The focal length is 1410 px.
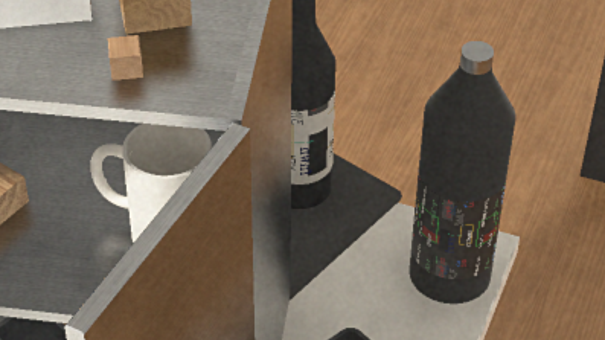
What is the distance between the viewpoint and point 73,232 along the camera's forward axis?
4.051 feet

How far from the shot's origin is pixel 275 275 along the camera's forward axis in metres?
1.330

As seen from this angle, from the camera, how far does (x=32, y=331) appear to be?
4.773 ft

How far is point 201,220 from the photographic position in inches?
37.77

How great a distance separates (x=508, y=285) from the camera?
268.5 centimetres

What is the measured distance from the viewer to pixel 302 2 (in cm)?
142.9

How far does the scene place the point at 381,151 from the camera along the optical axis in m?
2.943
